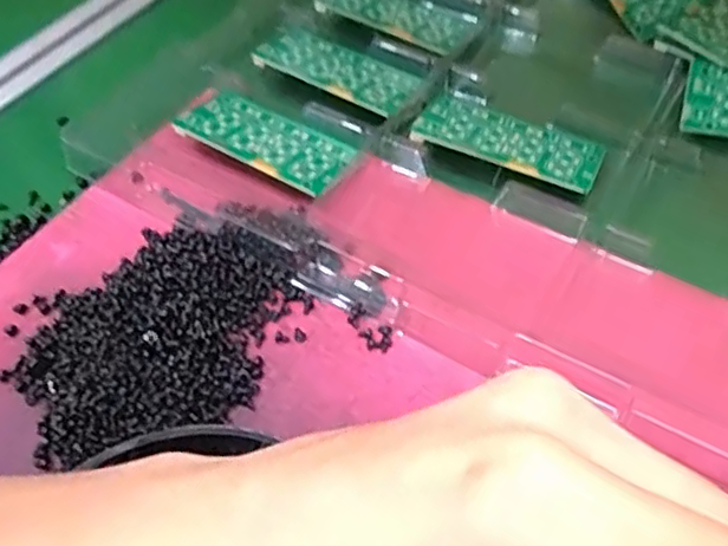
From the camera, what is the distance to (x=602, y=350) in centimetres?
32.0

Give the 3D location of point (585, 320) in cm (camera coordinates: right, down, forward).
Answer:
(9.7, 2.1, 32.7)

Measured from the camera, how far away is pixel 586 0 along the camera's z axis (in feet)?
1.60

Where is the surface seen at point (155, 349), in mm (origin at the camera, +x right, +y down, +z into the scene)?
(-88, 32, 317)

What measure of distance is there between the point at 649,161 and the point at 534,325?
11.9 centimetres

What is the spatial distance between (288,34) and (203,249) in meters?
0.16

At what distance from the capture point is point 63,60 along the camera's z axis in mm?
479

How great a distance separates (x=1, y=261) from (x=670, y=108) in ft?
1.16

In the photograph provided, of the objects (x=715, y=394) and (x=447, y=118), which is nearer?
(x=715, y=394)

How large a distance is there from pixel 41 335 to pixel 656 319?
273mm

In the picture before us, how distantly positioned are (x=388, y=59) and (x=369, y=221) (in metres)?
0.12

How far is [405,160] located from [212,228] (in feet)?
0.34

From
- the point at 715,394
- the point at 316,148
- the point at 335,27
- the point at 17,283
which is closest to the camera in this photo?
the point at 715,394

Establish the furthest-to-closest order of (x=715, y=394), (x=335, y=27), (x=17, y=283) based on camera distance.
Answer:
(x=335, y=27), (x=17, y=283), (x=715, y=394)

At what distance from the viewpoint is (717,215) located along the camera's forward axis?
1.226ft

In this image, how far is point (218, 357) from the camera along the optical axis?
0.32 m

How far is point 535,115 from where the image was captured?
416mm

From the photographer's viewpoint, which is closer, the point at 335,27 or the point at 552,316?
the point at 552,316

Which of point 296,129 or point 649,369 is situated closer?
point 649,369

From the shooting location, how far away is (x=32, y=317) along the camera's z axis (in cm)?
34.3

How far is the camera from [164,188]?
38.4cm

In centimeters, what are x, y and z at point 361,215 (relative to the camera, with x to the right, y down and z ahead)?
(-0.1, -2.8, 37.0)

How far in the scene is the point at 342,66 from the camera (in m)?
0.43
